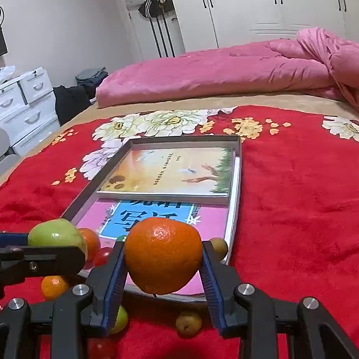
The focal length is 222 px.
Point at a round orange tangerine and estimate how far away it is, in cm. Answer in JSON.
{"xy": [163, 255], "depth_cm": 9.6}
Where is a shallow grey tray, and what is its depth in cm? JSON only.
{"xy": [234, 222], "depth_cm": 21.5}
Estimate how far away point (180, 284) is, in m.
0.10
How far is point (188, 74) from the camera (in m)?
0.71
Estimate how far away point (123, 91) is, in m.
0.80
